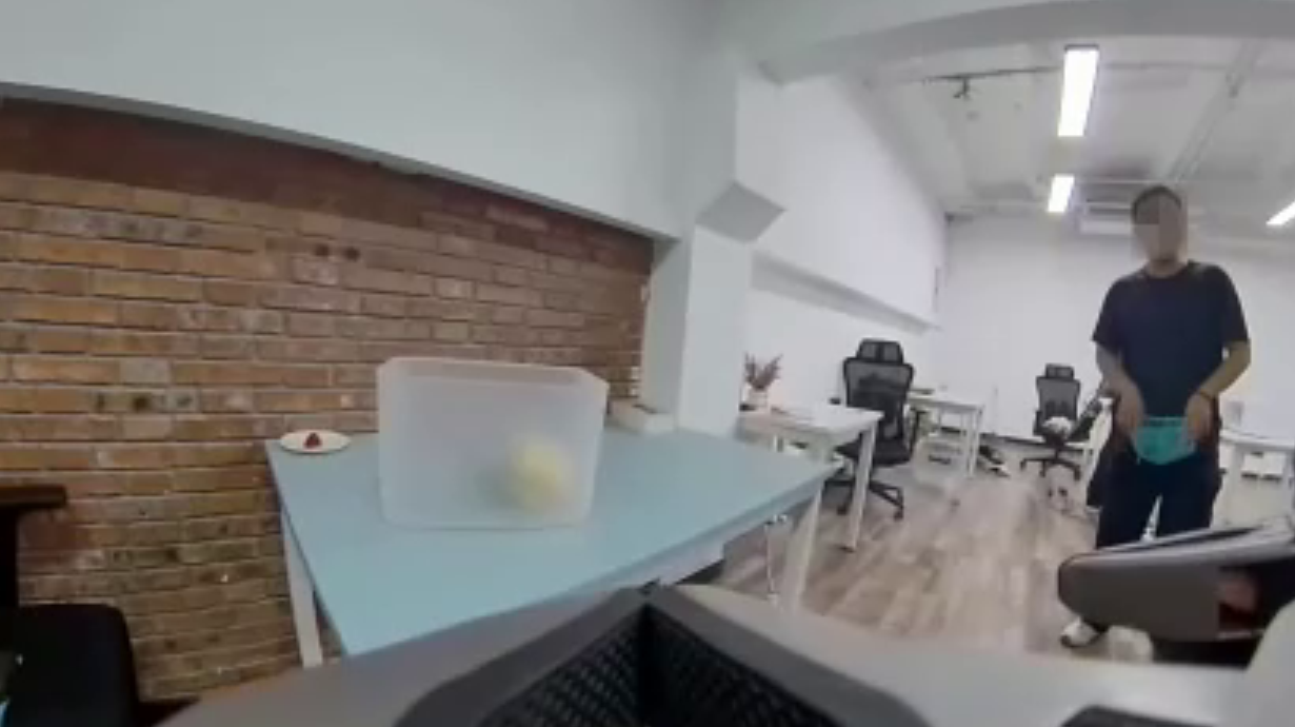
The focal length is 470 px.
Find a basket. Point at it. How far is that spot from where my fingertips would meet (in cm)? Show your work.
Where the fingertips would meet: pixel (651, 575), depth ≈ 11.0 cm
Basket: pixel (491, 440), depth ≈ 65.9 cm
Ahead = object depth - fingertip depth = 65.9 - 11.0 = 54.9 cm
Right of the fingertips ≈ -19.1 cm
Down from the fingertips ≈ 6.6 cm
Distance = √(ahead² + right² + down²) = √(54.9² + (-19.1)² + 6.6²) = 58.5 cm
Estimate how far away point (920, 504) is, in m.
2.86
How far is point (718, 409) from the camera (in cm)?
180.4
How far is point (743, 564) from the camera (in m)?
2.07
